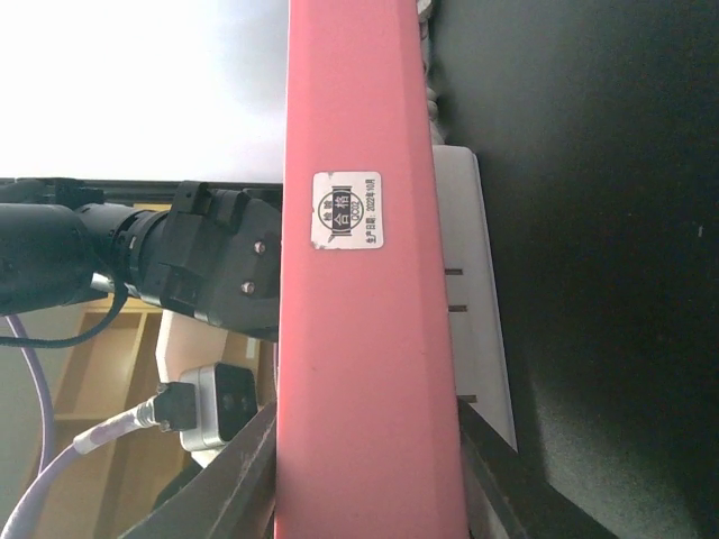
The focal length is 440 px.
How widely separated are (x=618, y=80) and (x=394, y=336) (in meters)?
0.071

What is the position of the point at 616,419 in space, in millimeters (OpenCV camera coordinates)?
(54, 30, 89)

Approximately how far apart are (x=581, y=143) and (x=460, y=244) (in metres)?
0.052

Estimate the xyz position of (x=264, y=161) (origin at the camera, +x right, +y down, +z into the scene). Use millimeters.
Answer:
(-169, -205, 820)

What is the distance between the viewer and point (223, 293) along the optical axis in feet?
0.690

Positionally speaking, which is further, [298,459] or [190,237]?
[190,237]

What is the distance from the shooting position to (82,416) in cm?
301.1

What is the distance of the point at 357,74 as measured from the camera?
9.0 centimetres

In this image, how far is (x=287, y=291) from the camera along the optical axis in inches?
2.96

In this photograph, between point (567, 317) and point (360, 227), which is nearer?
point (360, 227)

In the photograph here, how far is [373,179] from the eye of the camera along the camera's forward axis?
8.1 cm

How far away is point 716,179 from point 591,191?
0.031m

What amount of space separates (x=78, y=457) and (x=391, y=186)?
231mm

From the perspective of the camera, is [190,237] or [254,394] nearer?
[190,237]

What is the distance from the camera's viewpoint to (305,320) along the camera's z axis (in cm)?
7.3

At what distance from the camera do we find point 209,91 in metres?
0.668

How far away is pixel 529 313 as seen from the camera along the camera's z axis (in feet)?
0.413
